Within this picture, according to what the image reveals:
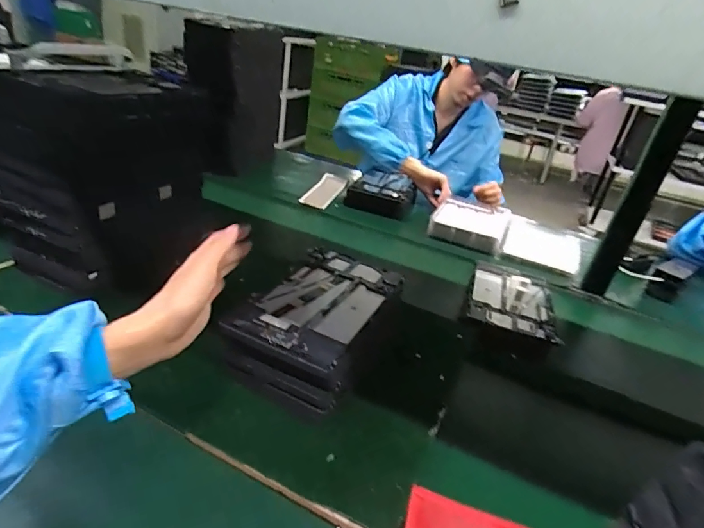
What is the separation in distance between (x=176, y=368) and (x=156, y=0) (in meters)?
0.378

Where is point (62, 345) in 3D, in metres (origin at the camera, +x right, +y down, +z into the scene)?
(-0.208, 0.058, 0.310)

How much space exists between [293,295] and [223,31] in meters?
1.022

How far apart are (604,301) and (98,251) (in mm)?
955

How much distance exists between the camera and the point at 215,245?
37.7 centimetres

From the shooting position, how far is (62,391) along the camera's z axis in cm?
29.6

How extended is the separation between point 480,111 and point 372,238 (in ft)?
2.225

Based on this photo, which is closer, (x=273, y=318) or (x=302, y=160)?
(x=273, y=318)

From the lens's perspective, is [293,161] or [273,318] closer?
[273,318]

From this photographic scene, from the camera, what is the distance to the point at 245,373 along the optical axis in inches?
20.15

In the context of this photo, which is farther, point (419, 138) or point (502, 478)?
point (419, 138)

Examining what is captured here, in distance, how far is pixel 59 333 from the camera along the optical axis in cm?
31.5

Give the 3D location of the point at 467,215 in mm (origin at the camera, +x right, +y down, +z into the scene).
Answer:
(298, -125, 1121)

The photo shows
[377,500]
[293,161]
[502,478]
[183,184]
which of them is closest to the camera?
[377,500]

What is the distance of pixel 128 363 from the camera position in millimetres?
339

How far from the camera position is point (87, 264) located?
0.624 m

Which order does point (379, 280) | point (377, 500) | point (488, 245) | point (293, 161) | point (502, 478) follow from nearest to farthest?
point (377, 500), point (502, 478), point (379, 280), point (488, 245), point (293, 161)

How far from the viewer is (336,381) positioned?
1.564 feet

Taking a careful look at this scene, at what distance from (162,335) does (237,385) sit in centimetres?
18.8

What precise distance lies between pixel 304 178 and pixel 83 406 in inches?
43.49

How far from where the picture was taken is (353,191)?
1.153m

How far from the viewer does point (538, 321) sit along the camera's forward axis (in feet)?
2.477

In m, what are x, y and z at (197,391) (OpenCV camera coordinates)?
(-0.181, 0.150, 0.507)
